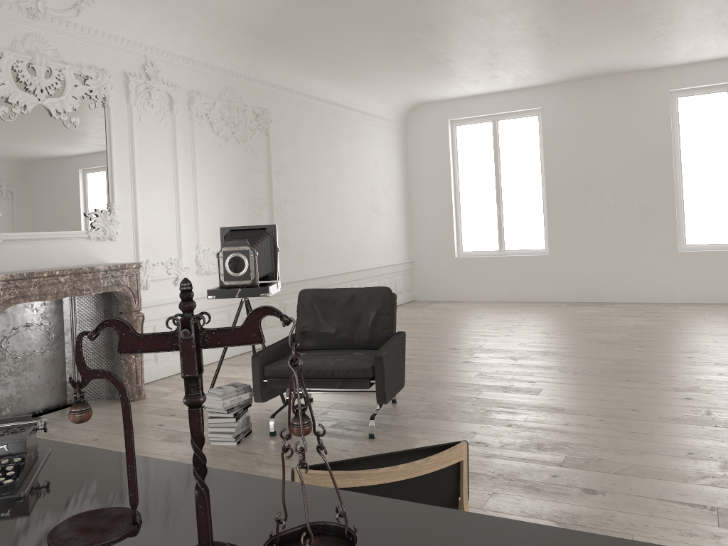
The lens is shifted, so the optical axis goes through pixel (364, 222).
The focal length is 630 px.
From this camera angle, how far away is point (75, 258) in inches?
224

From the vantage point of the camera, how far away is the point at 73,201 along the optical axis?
5.70 metres

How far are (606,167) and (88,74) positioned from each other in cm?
824

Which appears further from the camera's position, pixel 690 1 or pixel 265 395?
pixel 690 1

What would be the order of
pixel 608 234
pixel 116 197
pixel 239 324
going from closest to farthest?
pixel 116 197
pixel 239 324
pixel 608 234

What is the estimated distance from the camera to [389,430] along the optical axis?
14.7ft

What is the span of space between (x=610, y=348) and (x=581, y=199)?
4449 millimetres

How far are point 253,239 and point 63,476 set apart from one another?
386 cm

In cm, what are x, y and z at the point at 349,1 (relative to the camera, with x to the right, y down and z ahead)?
(-15, -230, 655)

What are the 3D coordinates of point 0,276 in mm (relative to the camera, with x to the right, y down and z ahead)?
(-2650, 395, 4579)

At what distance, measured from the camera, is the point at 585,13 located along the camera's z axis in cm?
732

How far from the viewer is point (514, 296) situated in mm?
11421

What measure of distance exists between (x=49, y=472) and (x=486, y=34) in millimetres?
7426

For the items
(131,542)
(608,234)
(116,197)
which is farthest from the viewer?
(608,234)

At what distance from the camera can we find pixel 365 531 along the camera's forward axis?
3.76ft

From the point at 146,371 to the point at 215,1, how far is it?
12.4 ft

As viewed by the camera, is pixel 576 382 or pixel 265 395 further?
pixel 576 382

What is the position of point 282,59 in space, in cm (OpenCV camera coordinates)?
(-108, -217, 835)

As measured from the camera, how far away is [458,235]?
12066 millimetres

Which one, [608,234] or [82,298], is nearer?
[82,298]

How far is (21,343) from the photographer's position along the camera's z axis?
17.4 feet

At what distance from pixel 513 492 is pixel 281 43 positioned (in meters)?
6.11

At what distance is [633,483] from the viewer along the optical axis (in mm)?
3384
